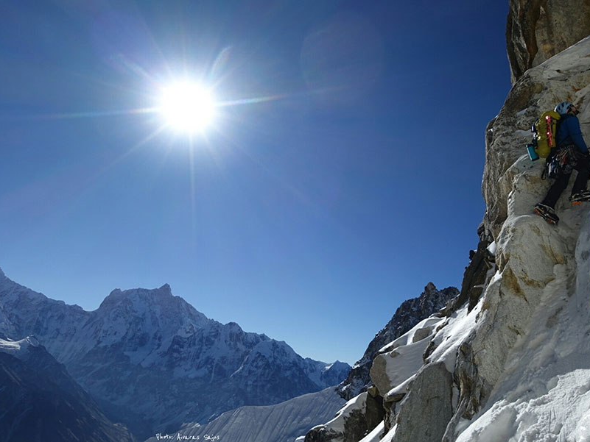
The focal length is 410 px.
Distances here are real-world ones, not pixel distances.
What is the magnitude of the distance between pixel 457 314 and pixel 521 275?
39.3ft

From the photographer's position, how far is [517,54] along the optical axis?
19931 mm

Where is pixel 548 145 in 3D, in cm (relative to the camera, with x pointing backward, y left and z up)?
(-1072, -686, 204)

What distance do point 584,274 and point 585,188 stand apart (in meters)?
2.62

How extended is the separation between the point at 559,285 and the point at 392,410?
997 cm

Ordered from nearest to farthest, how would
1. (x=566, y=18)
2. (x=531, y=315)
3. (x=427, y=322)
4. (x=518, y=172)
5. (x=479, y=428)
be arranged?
1. (x=479, y=428)
2. (x=531, y=315)
3. (x=518, y=172)
4. (x=566, y=18)
5. (x=427, y=322)

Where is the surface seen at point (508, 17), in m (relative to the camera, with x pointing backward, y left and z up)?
(-21.08, -11.34, 10.77)

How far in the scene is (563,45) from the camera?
54.8 feet

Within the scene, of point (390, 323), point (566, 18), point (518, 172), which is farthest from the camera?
point (390, 323)

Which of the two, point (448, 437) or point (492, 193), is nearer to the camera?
point (448, 437)

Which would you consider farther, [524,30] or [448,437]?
[524,30]

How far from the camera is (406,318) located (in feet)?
209

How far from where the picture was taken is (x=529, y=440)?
6.24m

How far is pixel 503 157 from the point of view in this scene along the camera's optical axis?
1502 centimetres

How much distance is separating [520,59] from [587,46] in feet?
20.4

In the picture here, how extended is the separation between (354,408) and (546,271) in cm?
2120

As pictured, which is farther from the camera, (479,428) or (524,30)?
(524,30)

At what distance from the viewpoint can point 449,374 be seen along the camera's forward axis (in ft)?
38.6

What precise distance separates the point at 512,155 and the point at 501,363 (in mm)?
8954

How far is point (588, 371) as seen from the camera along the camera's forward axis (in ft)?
21.3

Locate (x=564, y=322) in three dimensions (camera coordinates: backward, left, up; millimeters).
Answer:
(-7792, -5306, -1994)

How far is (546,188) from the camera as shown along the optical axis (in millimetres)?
10818

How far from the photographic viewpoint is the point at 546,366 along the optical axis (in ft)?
24.2
